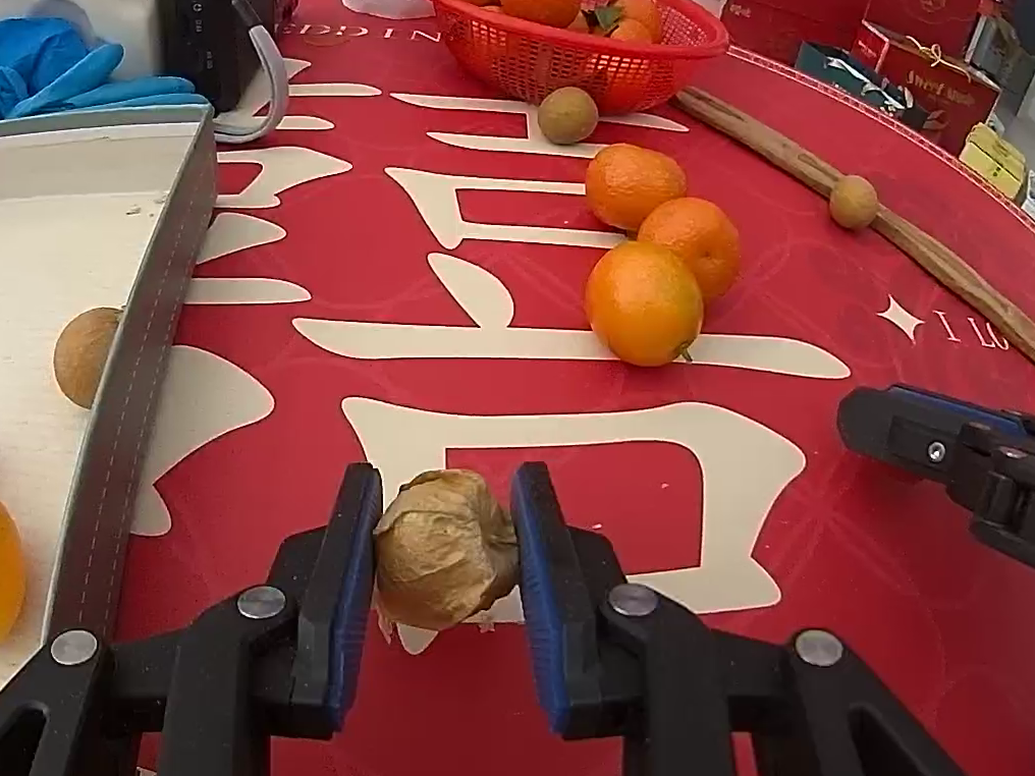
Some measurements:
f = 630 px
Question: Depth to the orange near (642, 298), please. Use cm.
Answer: 16.5

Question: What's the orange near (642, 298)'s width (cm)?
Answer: 3.5

